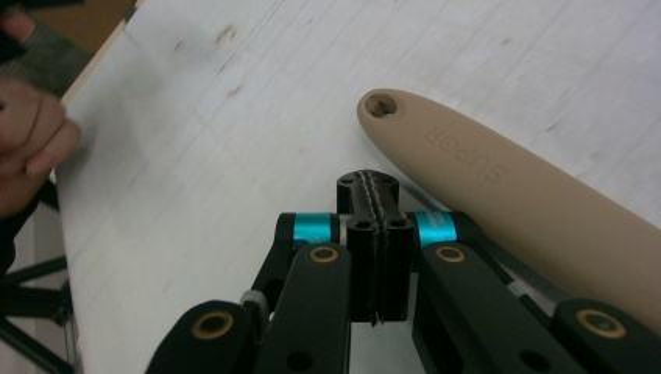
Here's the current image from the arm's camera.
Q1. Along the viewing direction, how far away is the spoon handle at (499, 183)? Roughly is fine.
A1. ~3 inches.

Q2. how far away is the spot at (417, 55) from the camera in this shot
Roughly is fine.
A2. ~5 inches.

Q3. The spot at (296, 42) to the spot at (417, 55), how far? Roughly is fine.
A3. ~3 inches.

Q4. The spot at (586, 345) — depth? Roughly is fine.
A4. ~2 inches.

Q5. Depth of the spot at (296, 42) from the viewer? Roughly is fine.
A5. ~7 inches.

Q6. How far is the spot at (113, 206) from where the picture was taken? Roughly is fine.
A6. ~8 inches.

